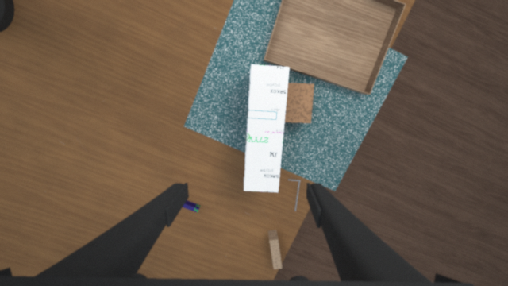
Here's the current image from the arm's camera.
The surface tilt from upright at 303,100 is 90 deg.
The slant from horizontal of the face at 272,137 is 0 deg.
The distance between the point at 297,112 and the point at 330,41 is 5.6 inches.
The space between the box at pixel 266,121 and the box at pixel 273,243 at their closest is 5.2 inches.
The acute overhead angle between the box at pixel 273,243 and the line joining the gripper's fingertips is 82 deg.
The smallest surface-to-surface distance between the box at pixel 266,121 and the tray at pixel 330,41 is 0.4 inches.
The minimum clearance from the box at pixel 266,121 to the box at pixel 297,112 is 0.2 inches.
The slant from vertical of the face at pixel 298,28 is 90 deg.
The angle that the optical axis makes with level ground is 78 deg.
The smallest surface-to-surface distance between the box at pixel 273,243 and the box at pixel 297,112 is 8.8 inches.
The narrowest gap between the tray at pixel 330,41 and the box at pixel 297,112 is 0.6 inches.
